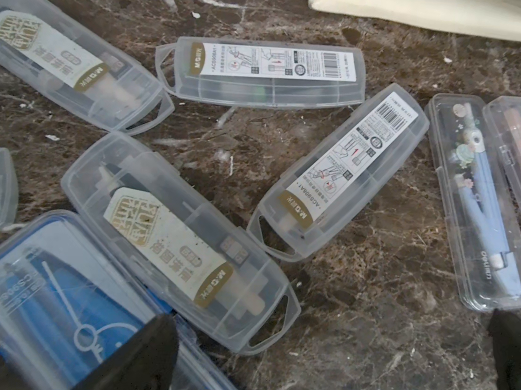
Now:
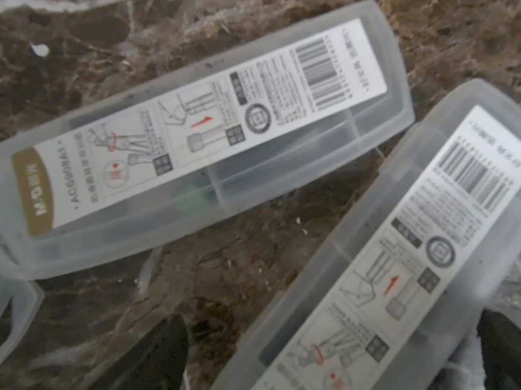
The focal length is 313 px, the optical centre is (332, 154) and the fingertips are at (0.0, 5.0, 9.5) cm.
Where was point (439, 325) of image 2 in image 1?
[374, 173]
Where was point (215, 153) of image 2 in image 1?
[278, 75]
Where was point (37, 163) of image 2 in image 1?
[202, 49]
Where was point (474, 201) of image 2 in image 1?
[391, 126]
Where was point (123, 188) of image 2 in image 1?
[235, 71]
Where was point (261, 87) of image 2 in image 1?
[305, 60]
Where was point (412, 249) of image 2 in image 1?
[364, 140]
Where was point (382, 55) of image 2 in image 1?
[357, 68]
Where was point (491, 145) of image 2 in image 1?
[399, 107]
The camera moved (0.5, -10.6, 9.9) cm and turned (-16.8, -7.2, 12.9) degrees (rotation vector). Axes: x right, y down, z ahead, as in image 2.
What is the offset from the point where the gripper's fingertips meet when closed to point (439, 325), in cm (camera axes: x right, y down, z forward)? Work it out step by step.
Match in image 1: (374, 173)
Lens distortion: small
Corrected for the turn = (374, 173) rotated by (16.8, 7.2, -12.9) degrees = (410, 65)
Disparity in y = 65 − 325 = -260 px
Pixels from centre = 65 − 154 = -89 px
Depth = (focal length × move down − pixels from centre × move ahead) ÷ disparity = (313 × (-10.6) − (-89) × 9.9) ÷ (-260) = (-3317.8 − (-881.1)) ÷ (-260) = -2436.7 ÷ (-260) = 9.4 cm
Right of the camera ≈ 3.2 cm
Down from the camera ≈ 4.8 cm
From the fingertips = (right, down, depth) − fingertips = (3.2, 4.8, 9.4) − (0.0, 5.0, 9.5) = (3.2, -0.2, -0.1) cm
Between the fingers? maybe
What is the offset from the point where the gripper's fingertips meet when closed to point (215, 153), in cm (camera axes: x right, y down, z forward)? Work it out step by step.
Match in image 1: (278, 75)
Lens distortion: small
Corrected for the turn = (278, 75) rotated by (16.8, 7.2, -12.9) degrees = (285, -19)
Disparity in y = -19 − 153 = -172 px
Pixels from centre = -19 − 154 = -173 px
Depth = (focal length × move down − pixels from centre × move ahead) ÷ disparity = (313 × (-10.6) − (-173) × 9.9) ÷ (-172) = (-3317.8 − (-1712.7)) ÷ (-172) = -1605.1 ÷ (-172) = 9.3 cm
Right of the camera = (x − centre x) × depth ÷ focal length = (215 − 332) × 9.3 ÷ 313 = -3.5 cm
Down from the camera = (y − centre y) × depth ÷ focal length = (153 − 154) × 9.3 ÷ 313 = 0.0 cm
From the fingertips = (right, down, depth) − fingertips = (-3.5, 0.0, 9.3) − (0.0, 5.0, 9.5) = (-3.5, -5.0, -0.2) cm
Between the fingers? no
